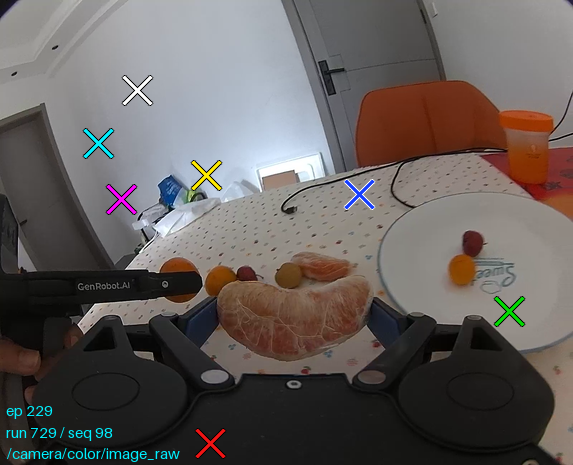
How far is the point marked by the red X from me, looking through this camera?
0.04 m.

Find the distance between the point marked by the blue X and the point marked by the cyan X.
2.56 m.

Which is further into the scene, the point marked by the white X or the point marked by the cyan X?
The point marked by the cyan X.

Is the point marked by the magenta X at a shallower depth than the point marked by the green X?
No.

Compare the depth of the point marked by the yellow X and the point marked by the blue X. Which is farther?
The point marked by the yellow X.

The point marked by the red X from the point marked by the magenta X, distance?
2.73 m.

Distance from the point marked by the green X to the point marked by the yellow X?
2.05 m.

